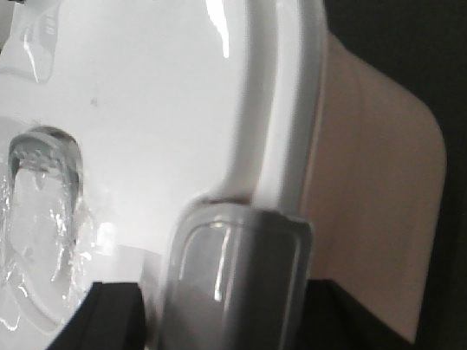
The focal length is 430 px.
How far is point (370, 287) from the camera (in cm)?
14.7
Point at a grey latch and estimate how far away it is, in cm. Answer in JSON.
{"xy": [234, 303], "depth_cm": 8.6}
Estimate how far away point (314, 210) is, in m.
0.109
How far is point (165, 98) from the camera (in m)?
0.118
